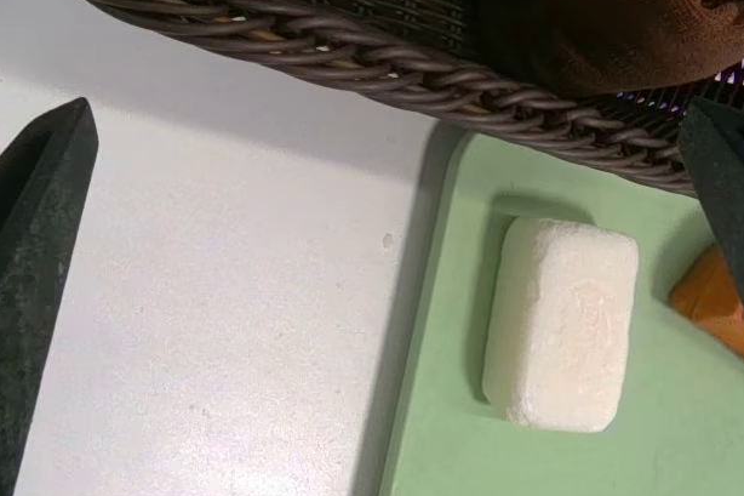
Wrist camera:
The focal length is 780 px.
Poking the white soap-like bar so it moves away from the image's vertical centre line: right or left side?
left
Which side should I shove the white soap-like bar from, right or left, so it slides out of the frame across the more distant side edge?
right
